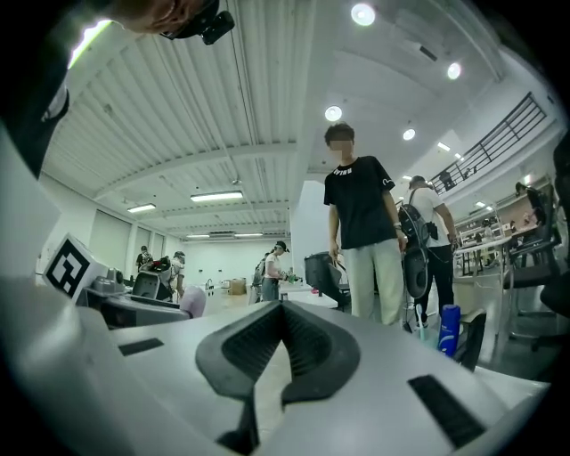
Can you tell how far the spot at [284, 185] is from the camera? Tell me briefly.
About 2.74 metres.
Which of the spot at [346, 309] and the spot at [223, 206] is at the greater distance from the camera? Answer in a sentence.
The farther one is the spot at [223, 206].
Tell me the distance from the camera to the spot at [344, 143]. Answer in a sentence.
I'd say 0.80 metres.
What distance separates the spot at [164, 195] from the camera? Tell me briefly.
Depth: 2.48 metres.
How far back from the lens is the spot at [397, 243]? Answer in a sentence.
Its depth is about 0.66 metres.
what is distance of the spot at [263, 175] to the camera
Tell me briefly.
Estimated at 2.38 metres.
Straight-line distance, the spot at [223, 206] to the spot at [263, 175]? Tell me briefly.
1.51 metres
